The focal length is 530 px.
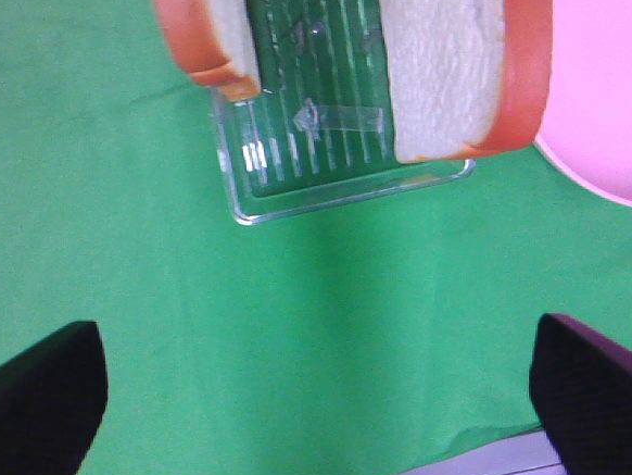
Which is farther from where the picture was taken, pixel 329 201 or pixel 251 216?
pixel 329 201

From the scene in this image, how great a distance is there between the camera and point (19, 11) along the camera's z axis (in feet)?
1.01

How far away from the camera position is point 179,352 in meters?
0.35

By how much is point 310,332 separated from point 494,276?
0.12m

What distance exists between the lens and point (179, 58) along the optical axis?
201 mm

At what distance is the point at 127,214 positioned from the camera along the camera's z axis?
0.33 metres

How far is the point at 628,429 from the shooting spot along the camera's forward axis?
0.09 m

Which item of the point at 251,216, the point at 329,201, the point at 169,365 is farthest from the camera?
the point at 169,365

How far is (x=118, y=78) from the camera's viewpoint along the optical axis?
31.6cm

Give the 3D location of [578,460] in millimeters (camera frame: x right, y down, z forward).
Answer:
(51, 43, 106)

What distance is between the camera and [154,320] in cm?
34.3

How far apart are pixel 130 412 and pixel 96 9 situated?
249mm

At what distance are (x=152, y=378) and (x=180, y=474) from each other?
69 mm

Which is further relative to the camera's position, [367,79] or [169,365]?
[169,365]

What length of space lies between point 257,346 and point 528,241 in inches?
7.36

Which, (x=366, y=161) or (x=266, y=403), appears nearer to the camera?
(x=366, y=161)

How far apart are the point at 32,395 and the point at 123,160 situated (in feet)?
0.82

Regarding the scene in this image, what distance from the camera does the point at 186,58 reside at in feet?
0.66

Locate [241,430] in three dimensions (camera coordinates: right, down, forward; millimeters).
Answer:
(-49, 127, 361)

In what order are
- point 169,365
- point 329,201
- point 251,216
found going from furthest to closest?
point 169,365 → point 329,201 → point 251,216

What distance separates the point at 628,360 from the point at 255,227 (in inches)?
10.15

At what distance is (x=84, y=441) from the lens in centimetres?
11.2

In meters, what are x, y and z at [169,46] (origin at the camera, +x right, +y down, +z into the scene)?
(-0.054, -0.071, 0.196)
